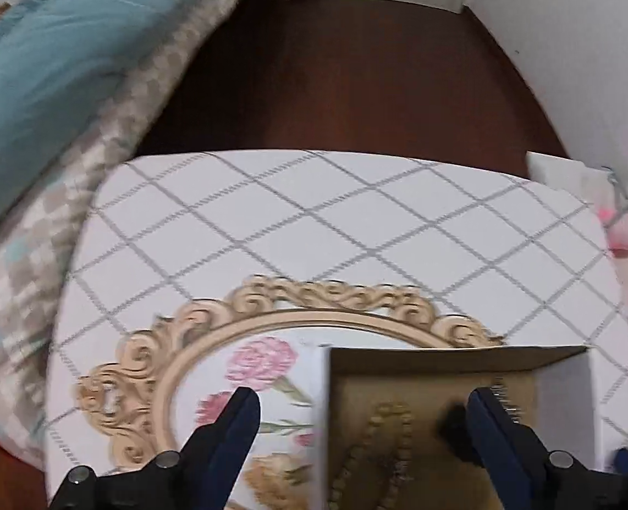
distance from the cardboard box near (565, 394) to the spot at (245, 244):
26.8 centimeters
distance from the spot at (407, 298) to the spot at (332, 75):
111.6 centimeters
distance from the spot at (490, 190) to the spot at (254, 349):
26.5 centimeters
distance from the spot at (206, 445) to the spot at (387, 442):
15.8 centimeters
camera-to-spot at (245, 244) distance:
26.8 centimeters
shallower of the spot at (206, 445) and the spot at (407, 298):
the spot at (206, 445)
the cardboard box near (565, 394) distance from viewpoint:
17.1 centimeters
